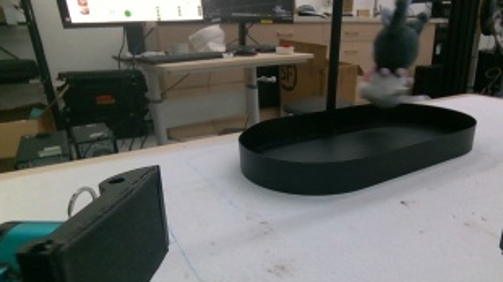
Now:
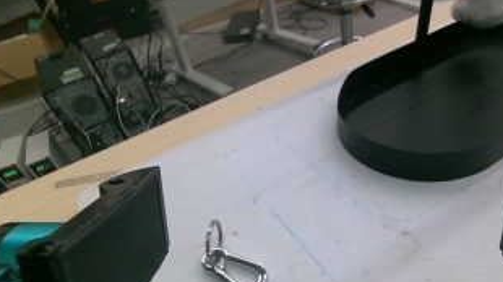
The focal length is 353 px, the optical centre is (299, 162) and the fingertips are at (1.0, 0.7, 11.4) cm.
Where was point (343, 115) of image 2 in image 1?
[247, 147]
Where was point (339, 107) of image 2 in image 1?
[243, 141]
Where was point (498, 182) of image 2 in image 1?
[363, 199]
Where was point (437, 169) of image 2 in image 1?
[307, 181]
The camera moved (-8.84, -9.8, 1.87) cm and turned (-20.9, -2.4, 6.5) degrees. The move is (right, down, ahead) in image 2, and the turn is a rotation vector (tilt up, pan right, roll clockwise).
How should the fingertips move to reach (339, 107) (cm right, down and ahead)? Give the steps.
Same point in image 1: (243, 141)
Lens distortion: small
With the camera's turn undone = (243, 141) rotated by (20.9, 2.4, -6.5) degrees = (244, 10)
Disparity in y = 10 - 107 = -97 px
Pixels from centre = 10 - 162 = -152 px
Depth = (focal length * move down - pixels from centre * move ahead) / disparity = (353 * (-9.8) - (-152) * 1.87) / (-97) = (-3459.4 - (-284.24)) / (-97) = -3175.16 / (-97) = 32.7 cm
Right of the camera = (x - centre x) * depth / focal length = (339 - 299) * 32.7 / 353 = 3.7 cm
Down from the camera = (y - centre y) * depth / focal length = (107 - 162) * 32.7 / 353 = -5.1 cm
Offset = (right, down, depth) - fingertips = (3.7, -5.1, 32.7) - (1.0, 0.7, 11.4) = (2.7, -5.8, 21.3) cm
If I closed now, would that point be between the fingertips? no
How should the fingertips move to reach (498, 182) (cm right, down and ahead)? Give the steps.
Same point in image 1: (363, 199)
Lens distortion: small
With the camera's turn undone = (363, 199) rotated by (20.9, 2.4, -6.5) degrees = (377, 59)
Disparity in y = 59 - 182 = -123 px
Pixels from centre = 59 - 162 = -103 px
Depth = (focal length * move down - pixels from centre * move ahead) / disparity = (353 * (-9.8) - (-103) * 1.87) / (-123) = (-3459.4 - (-192.61)) / (-123) = -3266.79 / (-123) = 26.6 cm
Right of the camera: about 15.2 cm
Down from the camera: about 1.5 cm
Offset = (right, down, depth) - fingertips = (15.2, 1.5, 26.6) - (1.0, 0.7, 11.4) = (14.2, 0.8, 15.2) cm
If I closed now, would that point be between the fingertips? no
